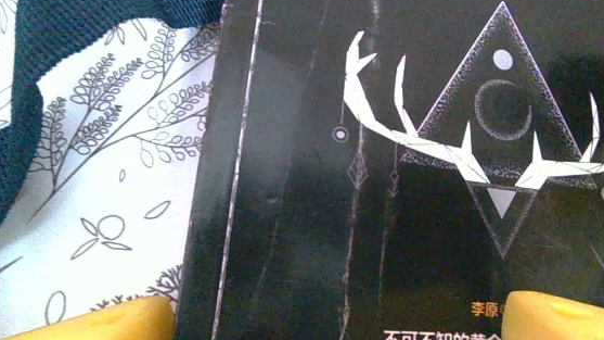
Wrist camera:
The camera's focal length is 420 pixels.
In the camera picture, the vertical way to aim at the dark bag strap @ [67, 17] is up.
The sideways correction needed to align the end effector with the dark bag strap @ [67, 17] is 6.1 cm to the left.
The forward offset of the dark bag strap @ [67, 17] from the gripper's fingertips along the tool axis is 2.9 cm.
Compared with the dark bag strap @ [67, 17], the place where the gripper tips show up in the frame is lower.
